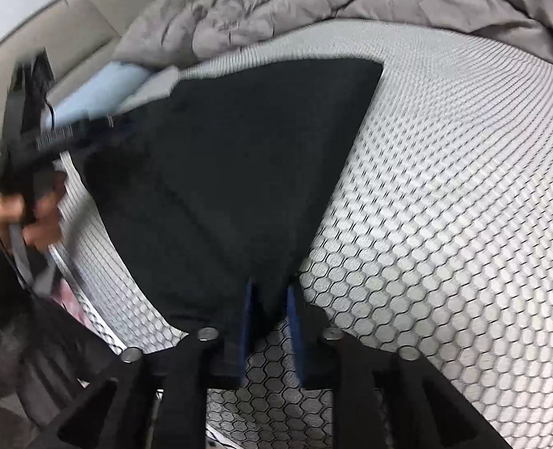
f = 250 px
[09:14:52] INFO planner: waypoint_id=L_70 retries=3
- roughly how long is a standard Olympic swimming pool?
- An Olympic swimming pool is 50 metres long.
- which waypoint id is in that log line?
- The waypoint id is L_70.
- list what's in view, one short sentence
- There's a dark cloth, a pale patterned mattress, crumpled grey bedding, a light blue item, a black gripper in front and another black device held by a hand at the left.
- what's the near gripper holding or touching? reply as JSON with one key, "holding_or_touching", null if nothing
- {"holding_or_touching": "dark cloth"}
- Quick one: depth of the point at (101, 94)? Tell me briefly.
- Maybe 0.668 m.
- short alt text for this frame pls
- Gripper handling dark cloth on a patterned mattress
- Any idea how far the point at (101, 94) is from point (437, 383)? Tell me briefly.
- Roughly 1.054 m.
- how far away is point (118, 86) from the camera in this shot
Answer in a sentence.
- Its depth is about 0.693 m.
